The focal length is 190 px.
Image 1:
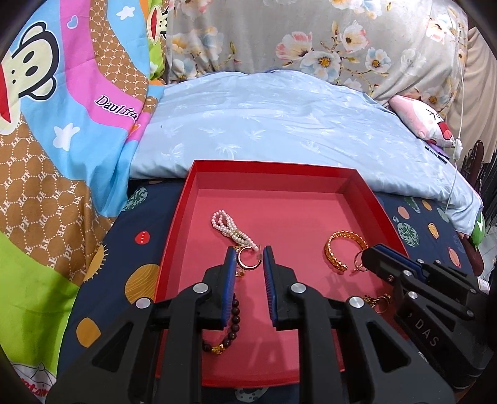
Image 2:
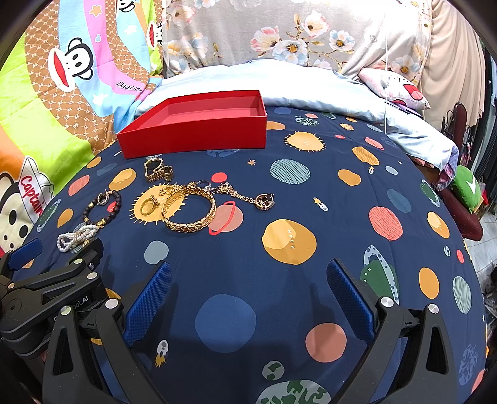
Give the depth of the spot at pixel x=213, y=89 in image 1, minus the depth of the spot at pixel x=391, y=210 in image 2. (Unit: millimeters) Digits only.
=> 409
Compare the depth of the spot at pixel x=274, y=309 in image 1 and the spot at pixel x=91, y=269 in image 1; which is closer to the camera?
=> spot at pixel x=274, y=309 in image 1
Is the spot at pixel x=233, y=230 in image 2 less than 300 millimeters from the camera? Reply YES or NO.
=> YES
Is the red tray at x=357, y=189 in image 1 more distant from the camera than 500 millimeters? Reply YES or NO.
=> NO
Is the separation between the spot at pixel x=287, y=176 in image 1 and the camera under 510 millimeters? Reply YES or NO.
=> YES
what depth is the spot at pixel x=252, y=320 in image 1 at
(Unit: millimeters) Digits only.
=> 149
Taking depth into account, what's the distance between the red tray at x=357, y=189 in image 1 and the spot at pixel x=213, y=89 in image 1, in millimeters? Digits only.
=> 592
